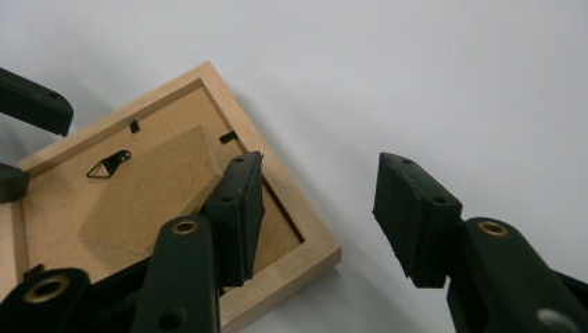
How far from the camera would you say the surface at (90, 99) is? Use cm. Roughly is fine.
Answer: 20 cm.
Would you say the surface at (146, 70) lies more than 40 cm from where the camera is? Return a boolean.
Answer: False
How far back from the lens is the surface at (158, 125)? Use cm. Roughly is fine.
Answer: 15 cm.
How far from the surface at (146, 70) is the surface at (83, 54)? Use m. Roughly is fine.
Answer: 0.06 m.
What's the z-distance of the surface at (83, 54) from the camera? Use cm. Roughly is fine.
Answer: 22 cm.
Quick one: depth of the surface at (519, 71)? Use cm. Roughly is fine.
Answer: 17 cm.
